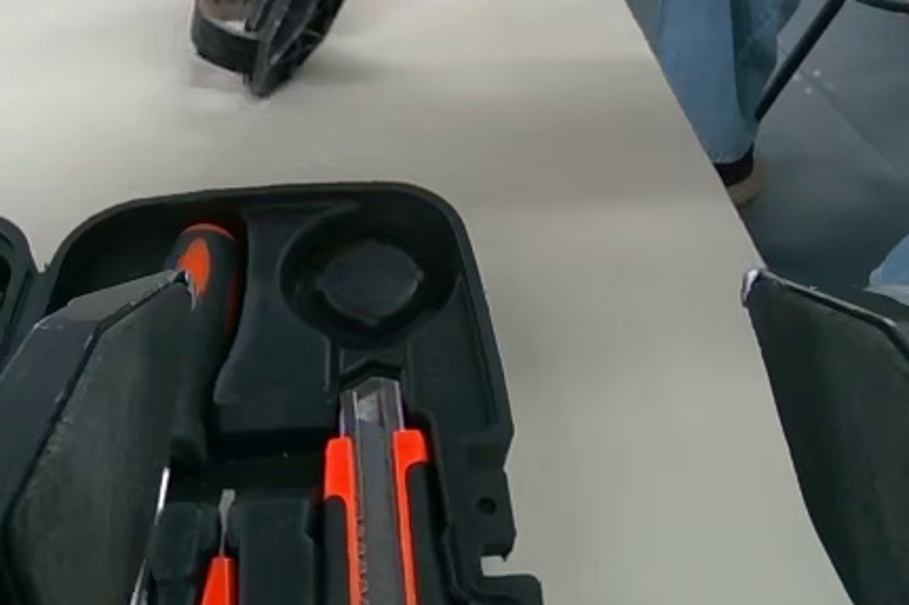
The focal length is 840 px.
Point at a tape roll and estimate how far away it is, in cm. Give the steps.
Location: (220, 34)
Edge pixels: (190, 29), (243, 29)
Apparent size = 243 - 190 = 53 px
Real size ≈ 2.3 cm
Depth = focal length · real size / apparent size = 840 · 2.3 / 53 = 36.5 cm
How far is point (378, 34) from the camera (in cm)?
39.9
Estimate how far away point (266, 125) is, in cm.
35.9
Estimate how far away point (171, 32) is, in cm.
41.2
